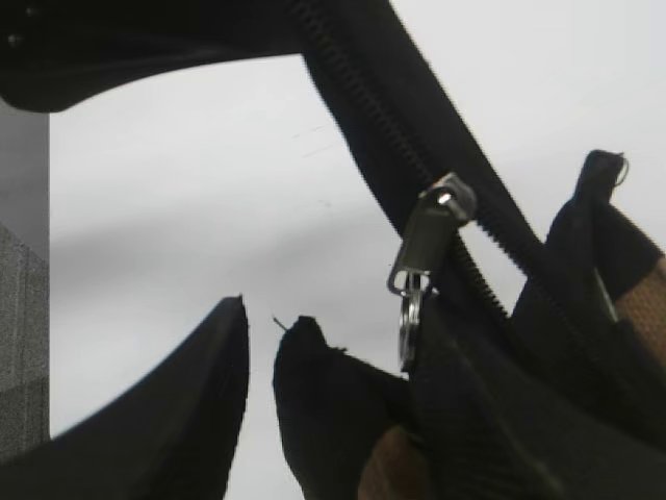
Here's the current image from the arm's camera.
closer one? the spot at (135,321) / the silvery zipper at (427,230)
the silvery zipper at (427,230)
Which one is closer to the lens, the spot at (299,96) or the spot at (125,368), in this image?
the spot at (125,368)
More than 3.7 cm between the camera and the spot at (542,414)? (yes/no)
yes
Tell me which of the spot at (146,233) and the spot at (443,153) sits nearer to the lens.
the spot at (443,153)
